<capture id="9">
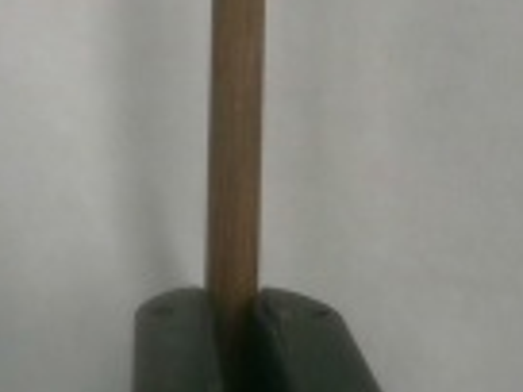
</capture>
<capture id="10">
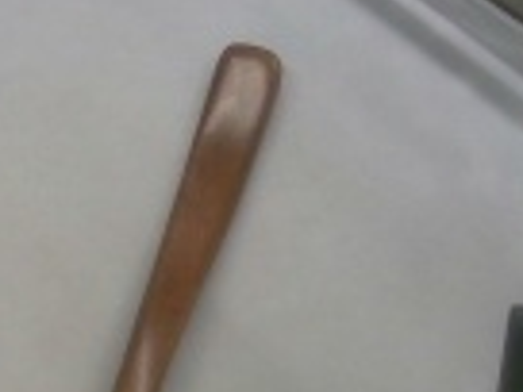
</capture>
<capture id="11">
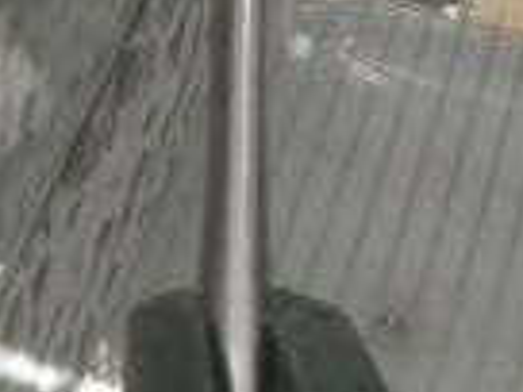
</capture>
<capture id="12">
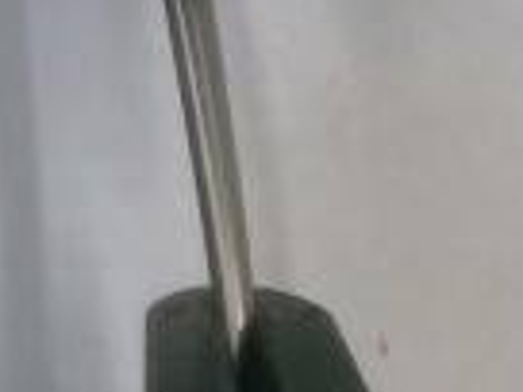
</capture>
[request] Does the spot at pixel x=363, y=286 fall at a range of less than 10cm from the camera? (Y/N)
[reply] N
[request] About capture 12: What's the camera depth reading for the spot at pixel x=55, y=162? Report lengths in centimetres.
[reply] about 15cm
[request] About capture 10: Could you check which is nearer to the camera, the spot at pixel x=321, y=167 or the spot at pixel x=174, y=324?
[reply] the spot at pixel x=174, y=324
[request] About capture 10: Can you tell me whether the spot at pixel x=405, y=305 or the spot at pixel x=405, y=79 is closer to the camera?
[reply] the spot at pixel x=405, y=305
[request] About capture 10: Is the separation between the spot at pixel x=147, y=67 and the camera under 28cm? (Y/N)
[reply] Y
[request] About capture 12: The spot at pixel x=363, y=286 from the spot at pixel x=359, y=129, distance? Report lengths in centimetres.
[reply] about 3cm
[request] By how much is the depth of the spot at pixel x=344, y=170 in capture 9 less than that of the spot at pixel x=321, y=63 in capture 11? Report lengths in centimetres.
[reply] 14cm
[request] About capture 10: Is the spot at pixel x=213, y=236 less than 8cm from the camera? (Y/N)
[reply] N
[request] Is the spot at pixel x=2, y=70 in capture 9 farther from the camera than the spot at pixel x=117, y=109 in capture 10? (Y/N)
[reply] N
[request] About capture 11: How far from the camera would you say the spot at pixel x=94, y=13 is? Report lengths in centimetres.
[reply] about 25cm
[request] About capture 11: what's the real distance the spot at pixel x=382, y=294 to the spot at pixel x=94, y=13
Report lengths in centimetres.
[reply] about 12cm
